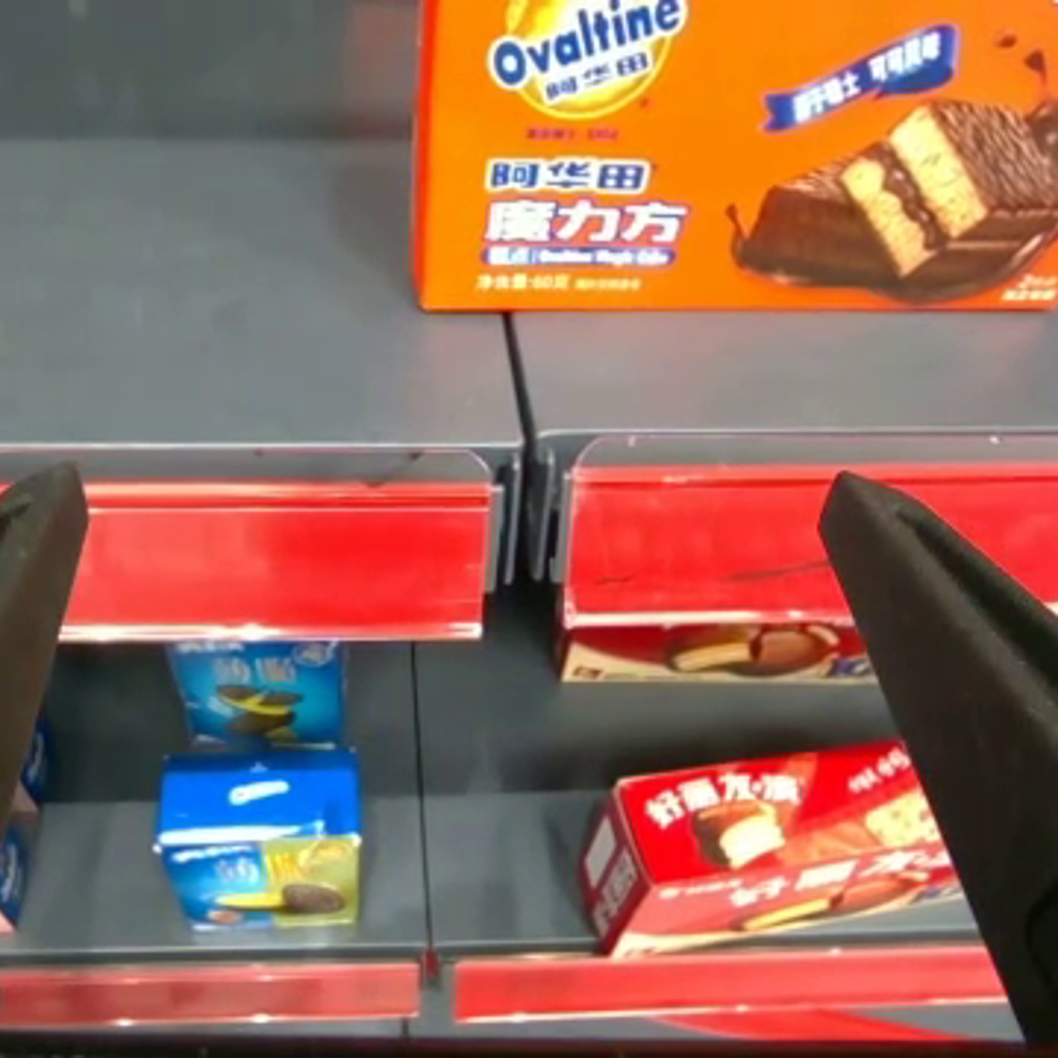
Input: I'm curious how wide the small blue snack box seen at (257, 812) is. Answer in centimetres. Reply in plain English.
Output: Edge to edge, the small blue snack box seen at (257, 812) spans 10 cm.
